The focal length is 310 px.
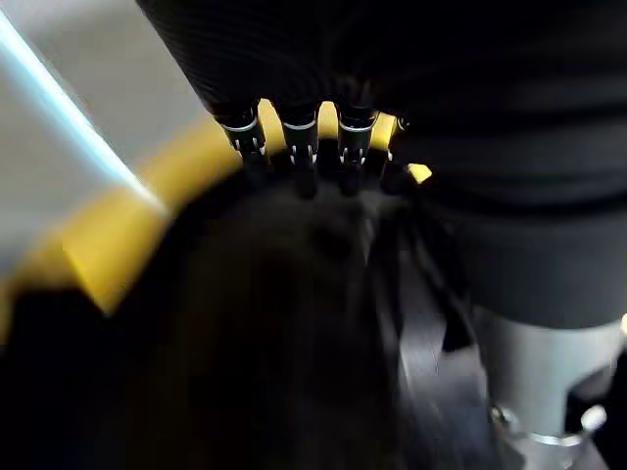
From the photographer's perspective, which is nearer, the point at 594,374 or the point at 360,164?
the point at 594,374

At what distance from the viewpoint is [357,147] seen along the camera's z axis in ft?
0.467

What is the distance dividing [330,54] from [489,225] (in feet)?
0.176

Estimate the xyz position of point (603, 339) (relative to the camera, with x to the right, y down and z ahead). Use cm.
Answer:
(8.3, 2.5, 8.9)

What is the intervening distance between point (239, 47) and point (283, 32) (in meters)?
0.013

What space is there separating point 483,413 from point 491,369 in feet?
0.186

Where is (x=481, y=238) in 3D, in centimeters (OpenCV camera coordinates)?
(4.2, -0.4, 8.1)

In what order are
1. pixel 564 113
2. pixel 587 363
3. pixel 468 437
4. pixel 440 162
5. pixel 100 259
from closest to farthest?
1. pixel 564 113
2. pixel 440 162
3. pixel 587 363
4. pixel 468 437
5. pixel 100 259

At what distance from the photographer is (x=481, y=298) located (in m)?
0.101

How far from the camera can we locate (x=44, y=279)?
0.691 feet

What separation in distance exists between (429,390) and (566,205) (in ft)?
0.445

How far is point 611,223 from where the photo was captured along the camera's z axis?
0.205 feet

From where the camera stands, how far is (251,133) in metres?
0.128

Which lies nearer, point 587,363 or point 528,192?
point 528,192

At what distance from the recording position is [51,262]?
0.214 meters

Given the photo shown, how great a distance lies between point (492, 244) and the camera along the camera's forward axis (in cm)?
8.0

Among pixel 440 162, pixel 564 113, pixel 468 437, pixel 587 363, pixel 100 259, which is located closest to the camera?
pixel 564 113

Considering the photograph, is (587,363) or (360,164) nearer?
(587,363)

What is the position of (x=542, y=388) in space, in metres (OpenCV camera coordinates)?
(0.076, 0.046, 0.105)

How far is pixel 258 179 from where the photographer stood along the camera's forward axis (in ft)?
0.520

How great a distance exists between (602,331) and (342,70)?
100 millimetres

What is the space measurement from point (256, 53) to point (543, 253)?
0.270 feet

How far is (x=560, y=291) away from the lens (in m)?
0.080
